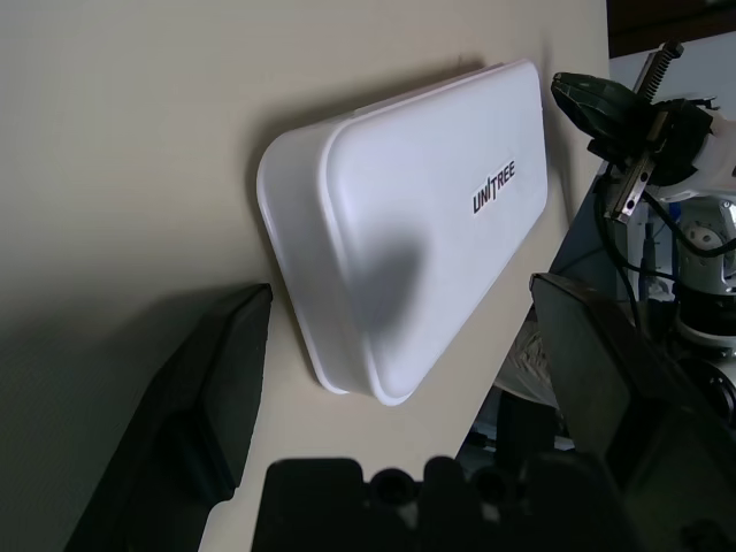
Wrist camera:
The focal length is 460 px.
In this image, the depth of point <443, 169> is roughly 15.8 centimetres.
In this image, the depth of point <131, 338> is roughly 10.5 centimetres.
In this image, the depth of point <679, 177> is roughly 37.5 centimetres.
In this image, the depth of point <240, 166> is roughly 12.6 centimetres.
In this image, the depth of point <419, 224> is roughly 14.7 centimetres.
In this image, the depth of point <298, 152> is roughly 11.7 centimetres.
